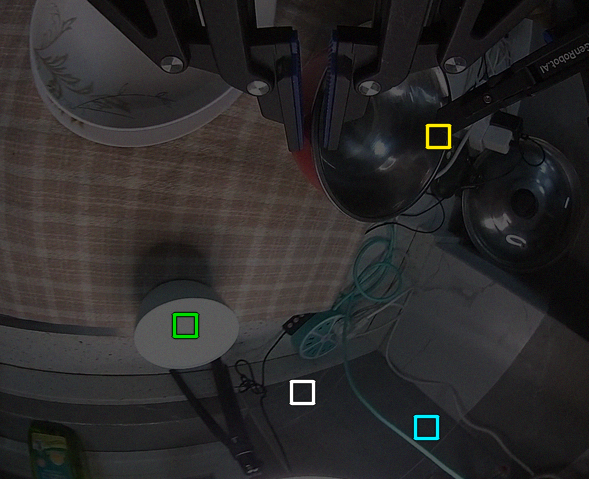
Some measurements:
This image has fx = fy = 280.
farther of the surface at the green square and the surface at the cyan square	The surface at the cyan square
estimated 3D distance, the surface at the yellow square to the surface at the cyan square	539 millimeters
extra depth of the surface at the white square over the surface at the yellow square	298 millimeters
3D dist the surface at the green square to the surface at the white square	312 millimeters
